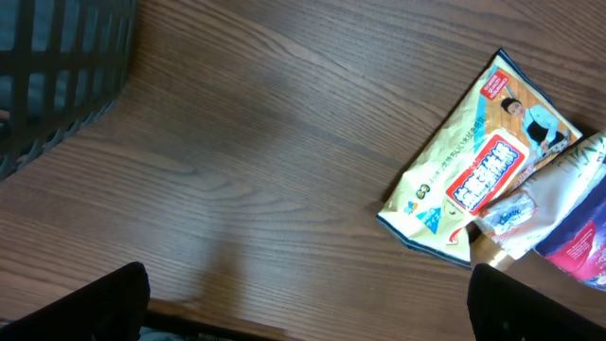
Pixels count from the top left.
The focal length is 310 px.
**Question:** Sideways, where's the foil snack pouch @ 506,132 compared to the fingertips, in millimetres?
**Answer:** 217 millimetres right

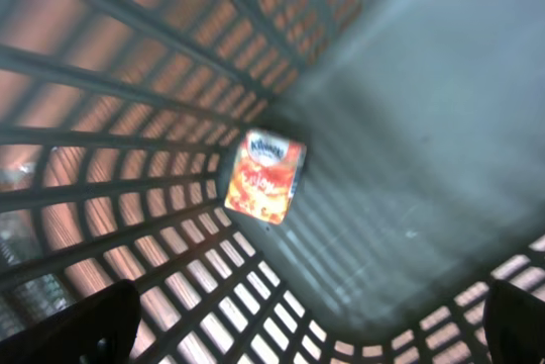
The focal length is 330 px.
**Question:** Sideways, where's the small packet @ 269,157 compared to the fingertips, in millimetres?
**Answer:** 32 millimetres left

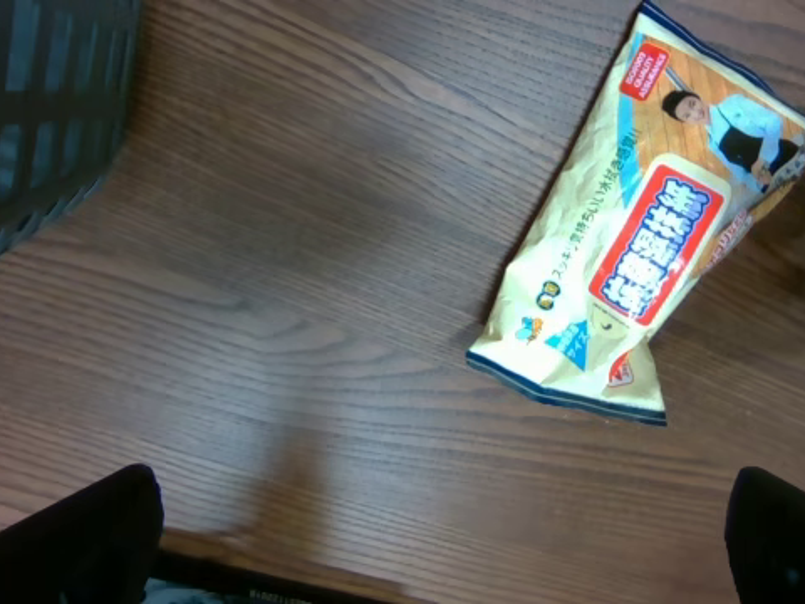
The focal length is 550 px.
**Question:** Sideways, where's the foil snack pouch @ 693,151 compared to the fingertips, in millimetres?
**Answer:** 151 millimetres right

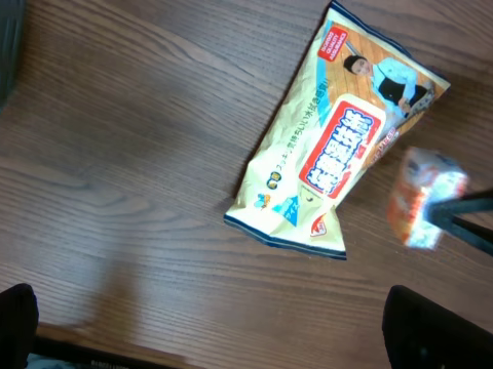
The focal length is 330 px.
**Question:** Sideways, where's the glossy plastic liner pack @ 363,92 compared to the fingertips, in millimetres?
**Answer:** 143 millimetres right

